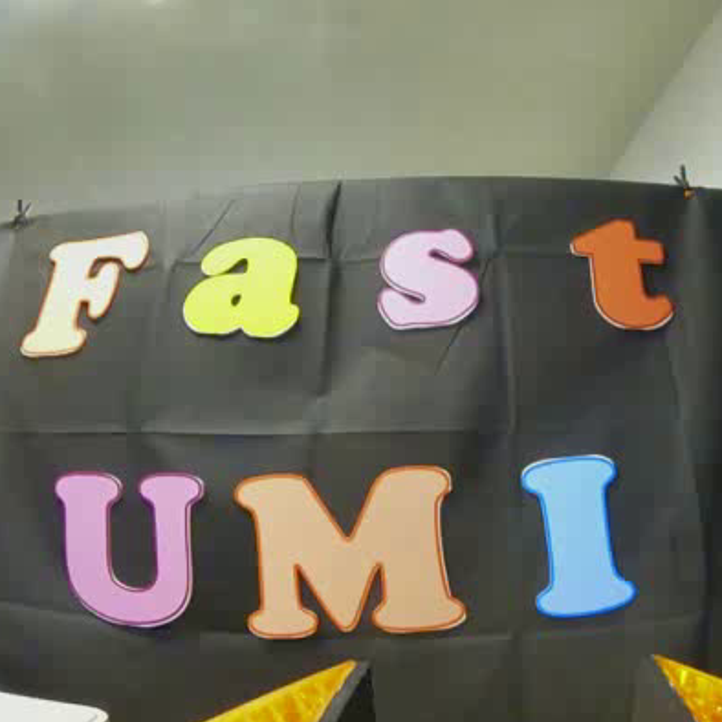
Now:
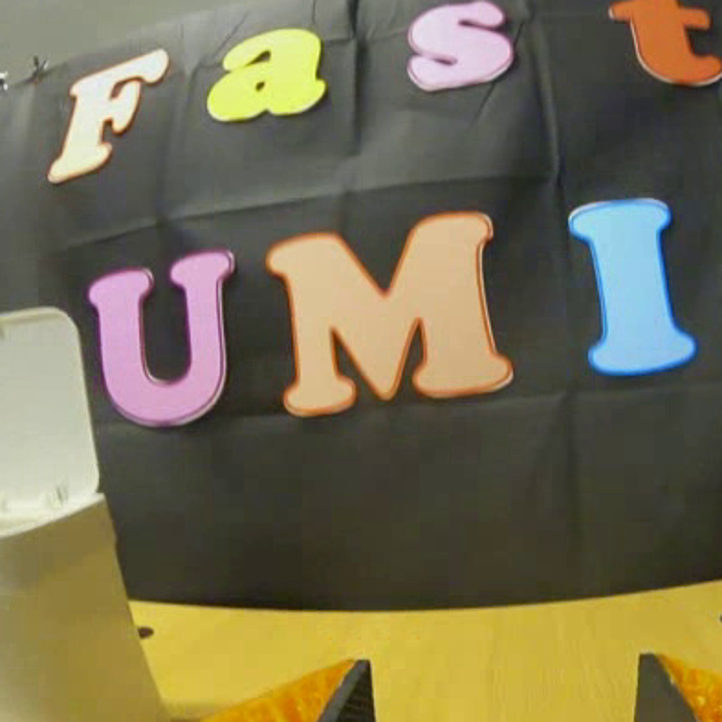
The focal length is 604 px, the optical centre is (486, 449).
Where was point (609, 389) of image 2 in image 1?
[554, 628]
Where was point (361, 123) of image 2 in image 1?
[331, 356]
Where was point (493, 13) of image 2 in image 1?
[462, 245]
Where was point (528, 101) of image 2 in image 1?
[490, 344]
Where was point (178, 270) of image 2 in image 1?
[148, 485]
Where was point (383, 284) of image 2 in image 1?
[346, 529]
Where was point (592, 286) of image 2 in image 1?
[541, 537]
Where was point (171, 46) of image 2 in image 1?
[153, 229]
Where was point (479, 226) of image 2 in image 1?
[438, 479]
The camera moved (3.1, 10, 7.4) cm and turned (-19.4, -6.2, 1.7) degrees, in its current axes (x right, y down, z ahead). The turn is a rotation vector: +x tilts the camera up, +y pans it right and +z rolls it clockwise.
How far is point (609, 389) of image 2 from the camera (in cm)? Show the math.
Match in image 1: (554, 628)
Lens distortion: too large to triangulate
Depth ≈ 87.1 cm
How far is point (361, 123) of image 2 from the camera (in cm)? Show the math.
Match in image 1: (331, 356)
Lens distortion: too large to triangulate
Depth ≈ 86.1 cm
